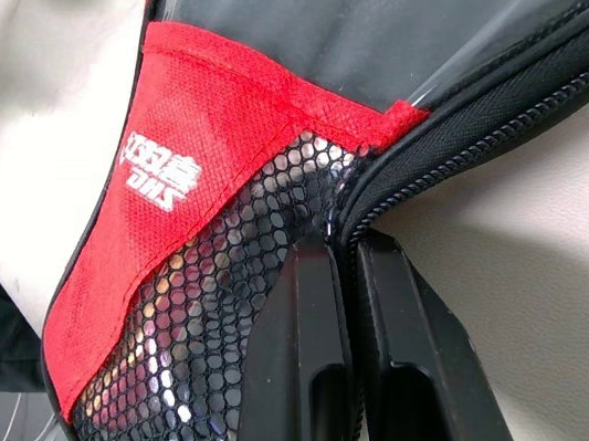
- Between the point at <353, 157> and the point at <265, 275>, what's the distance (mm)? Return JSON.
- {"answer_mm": 33}
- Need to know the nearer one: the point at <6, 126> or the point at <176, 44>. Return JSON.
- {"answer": "point at <176, 44>"}
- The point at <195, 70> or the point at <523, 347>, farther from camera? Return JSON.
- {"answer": "point at <195, 70>"}
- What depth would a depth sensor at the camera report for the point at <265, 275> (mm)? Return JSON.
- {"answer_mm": 100}
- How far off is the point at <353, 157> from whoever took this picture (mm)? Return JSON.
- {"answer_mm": 90}
